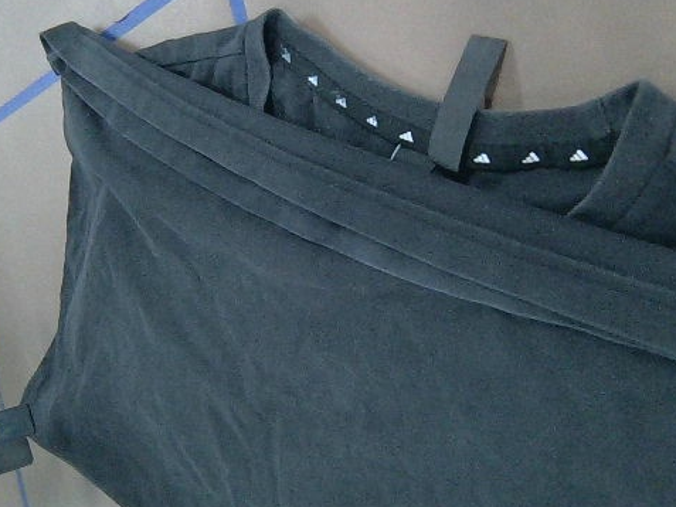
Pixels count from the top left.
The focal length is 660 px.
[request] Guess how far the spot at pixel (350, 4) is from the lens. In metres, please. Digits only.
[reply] 0.304
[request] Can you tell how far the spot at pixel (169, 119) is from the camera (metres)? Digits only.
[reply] 0.386
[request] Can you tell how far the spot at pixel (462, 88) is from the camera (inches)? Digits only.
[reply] 10.7
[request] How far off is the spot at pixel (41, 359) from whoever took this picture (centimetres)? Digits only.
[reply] 52.4
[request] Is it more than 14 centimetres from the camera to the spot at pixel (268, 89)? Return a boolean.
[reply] true
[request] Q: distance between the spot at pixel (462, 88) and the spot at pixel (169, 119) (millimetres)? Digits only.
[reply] 190
